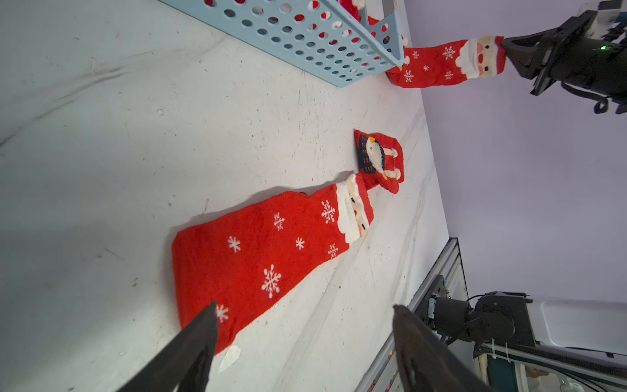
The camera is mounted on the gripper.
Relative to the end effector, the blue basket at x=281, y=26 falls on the left.
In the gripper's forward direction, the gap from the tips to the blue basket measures 162 mm.
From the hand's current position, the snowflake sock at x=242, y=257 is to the left.
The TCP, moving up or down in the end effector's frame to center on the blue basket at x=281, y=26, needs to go 122 mm up.
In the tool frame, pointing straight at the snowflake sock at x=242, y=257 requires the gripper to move down.
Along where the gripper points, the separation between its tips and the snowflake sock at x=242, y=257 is 69 mm.
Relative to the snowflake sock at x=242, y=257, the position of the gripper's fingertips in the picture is lower.
